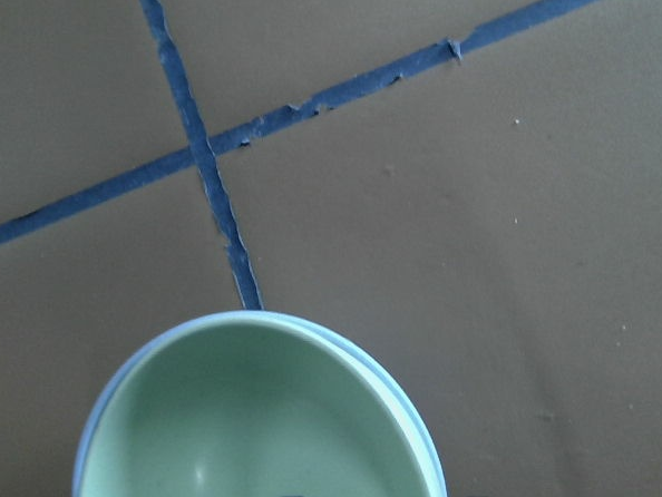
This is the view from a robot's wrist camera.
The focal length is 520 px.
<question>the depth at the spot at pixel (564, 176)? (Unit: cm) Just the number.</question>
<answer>22.5</answer>
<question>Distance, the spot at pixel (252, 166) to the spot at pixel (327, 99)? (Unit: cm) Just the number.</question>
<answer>4.8</answer>
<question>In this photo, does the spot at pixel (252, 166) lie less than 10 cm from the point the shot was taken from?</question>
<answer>no</answer>
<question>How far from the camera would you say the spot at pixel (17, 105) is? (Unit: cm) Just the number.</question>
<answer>26.8</answer>
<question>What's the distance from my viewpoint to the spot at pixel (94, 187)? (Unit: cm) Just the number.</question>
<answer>26.0</answer>
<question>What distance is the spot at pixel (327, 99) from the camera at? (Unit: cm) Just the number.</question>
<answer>24.3</answer>
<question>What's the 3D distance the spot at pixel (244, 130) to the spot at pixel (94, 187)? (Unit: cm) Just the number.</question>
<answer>8.2</answer>
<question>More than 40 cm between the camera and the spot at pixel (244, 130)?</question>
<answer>no</answer>
